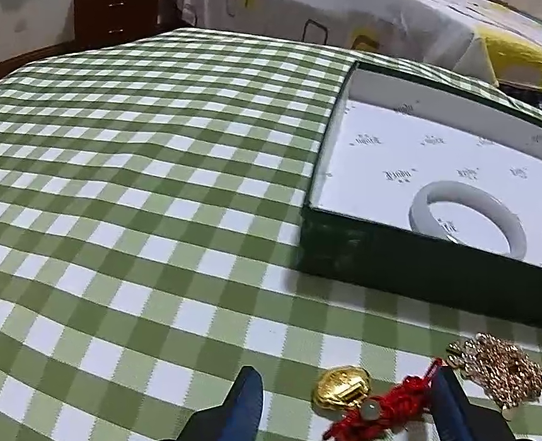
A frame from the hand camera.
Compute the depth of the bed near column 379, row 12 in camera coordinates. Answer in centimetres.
About 62.2 cm
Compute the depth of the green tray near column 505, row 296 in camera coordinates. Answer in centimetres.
About 14.2 cm
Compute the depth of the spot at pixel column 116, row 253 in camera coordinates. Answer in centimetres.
About 16.6 cm
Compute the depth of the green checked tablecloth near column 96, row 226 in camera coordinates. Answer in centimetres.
About 17.8 cm
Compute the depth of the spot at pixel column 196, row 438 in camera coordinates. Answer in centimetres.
About 7.7 cm
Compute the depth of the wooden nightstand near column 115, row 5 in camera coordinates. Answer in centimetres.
About 164.3 cm
